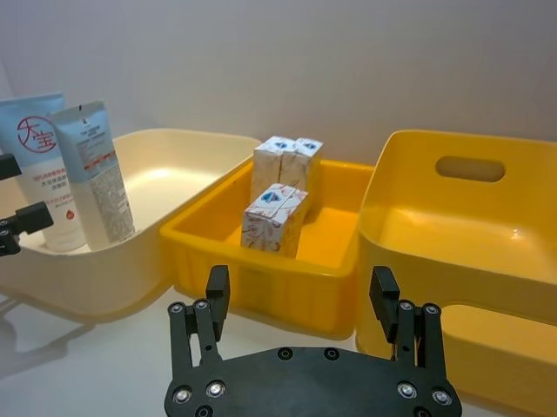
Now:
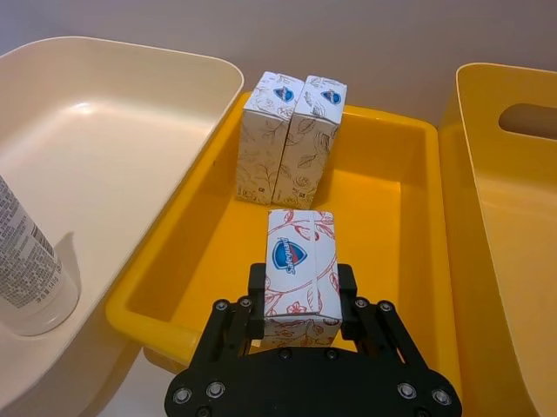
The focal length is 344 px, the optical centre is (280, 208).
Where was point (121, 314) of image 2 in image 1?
[168, 230]
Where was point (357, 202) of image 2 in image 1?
[335, 224]
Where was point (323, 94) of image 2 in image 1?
[304, 144]
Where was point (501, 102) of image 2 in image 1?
[432, 155]
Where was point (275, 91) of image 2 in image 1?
[275, 143]
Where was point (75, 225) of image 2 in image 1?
[143, 228]
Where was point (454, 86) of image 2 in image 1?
[389, 140]
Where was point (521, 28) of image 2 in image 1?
[430, 108]
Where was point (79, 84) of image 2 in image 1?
[160, 158]
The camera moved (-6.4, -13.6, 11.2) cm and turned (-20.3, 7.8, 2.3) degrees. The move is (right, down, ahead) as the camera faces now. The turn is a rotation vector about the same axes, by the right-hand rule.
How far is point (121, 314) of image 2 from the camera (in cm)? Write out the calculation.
Same point in image 1: (168, 230)
Lens distortion: small
Corrected for the turn = (168, 230) rotated by (20.3, -7.8, -2.3) degrees = (106, 109)
Shift in y = 109 − 314 = -205 px
Pixels from centre = 109 − 208 = -99 px
Depth = (focal length × move down − pixels from centre × move ahead) / shift = (344 × (-13.6) − (-99) × 11.2) / (-205) = (-4678.4 − (-1108.8)) / (-205) = -3569.6 / (-205) = 17.4 cm
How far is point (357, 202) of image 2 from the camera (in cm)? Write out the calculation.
Same point in image 1: (335, 224)
Lens distortion: small
Corrected for the turn = (335, 224) rotated by (20.3, -7.8, -2.3) degrees = (287, 98)
Shift in y = 98 − 202 = -104 px
Pixels from centre = 98 − 208 = -110 px
Depth = (focal length × move down − pixels from centre × move ahead) / shift = (344 × (-13.6) − (-110) × 11.2) / (-104) = (-4678.4 − (-1232)) / (-104) = -3446.4 / (-104) = 33.1 cm
